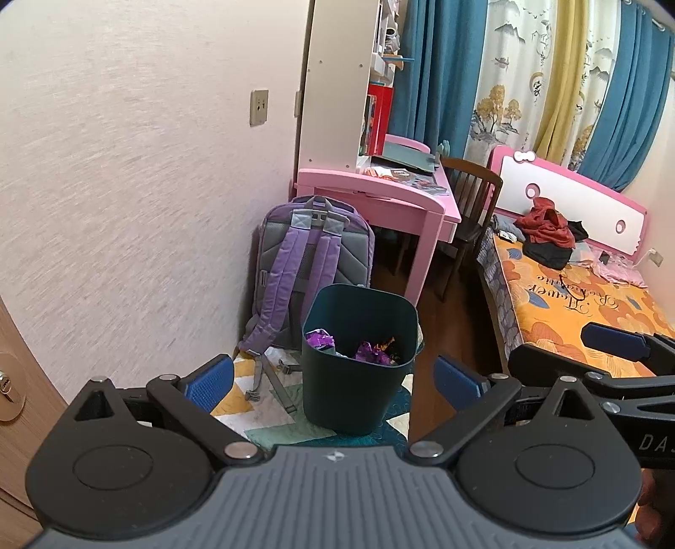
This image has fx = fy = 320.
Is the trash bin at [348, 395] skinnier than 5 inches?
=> nope
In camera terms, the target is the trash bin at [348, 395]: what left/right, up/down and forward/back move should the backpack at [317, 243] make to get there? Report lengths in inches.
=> right: 2.7, down: 12.7 and back: 7.4
